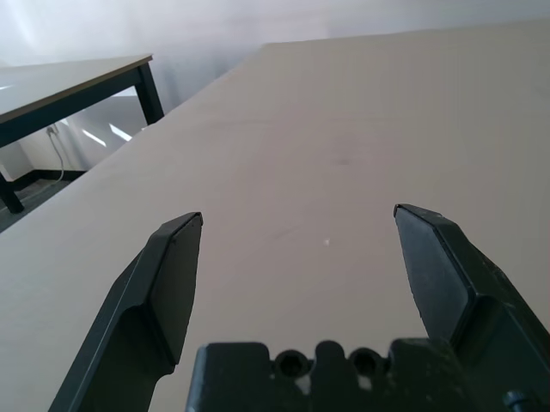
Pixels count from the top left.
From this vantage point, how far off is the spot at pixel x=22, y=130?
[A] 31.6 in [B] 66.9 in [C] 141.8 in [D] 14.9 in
[A]
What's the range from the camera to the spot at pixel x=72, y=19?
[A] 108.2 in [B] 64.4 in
[B]
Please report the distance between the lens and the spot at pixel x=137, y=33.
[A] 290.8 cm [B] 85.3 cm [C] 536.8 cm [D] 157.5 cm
[D]
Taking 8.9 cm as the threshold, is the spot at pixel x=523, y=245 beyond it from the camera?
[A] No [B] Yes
[B]
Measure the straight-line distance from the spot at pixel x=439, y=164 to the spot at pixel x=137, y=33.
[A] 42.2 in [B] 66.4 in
[B]
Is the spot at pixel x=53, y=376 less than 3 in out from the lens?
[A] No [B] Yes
[A]
